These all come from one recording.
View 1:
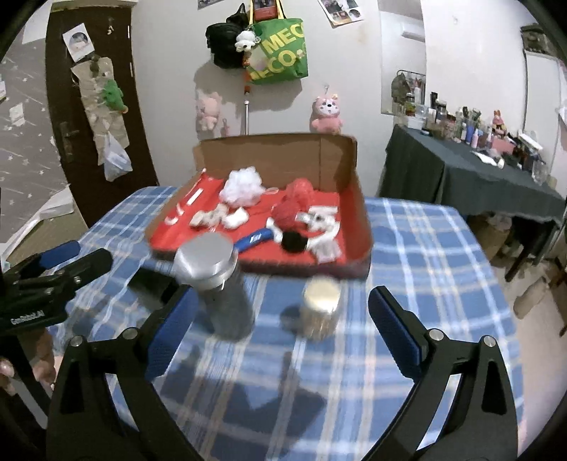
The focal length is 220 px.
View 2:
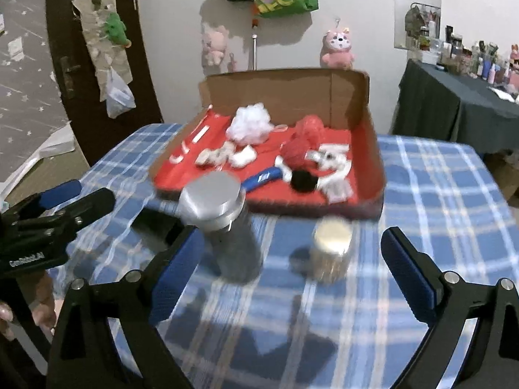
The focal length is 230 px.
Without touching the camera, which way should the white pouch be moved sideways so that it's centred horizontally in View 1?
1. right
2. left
1
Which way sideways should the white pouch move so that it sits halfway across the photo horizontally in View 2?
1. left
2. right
2
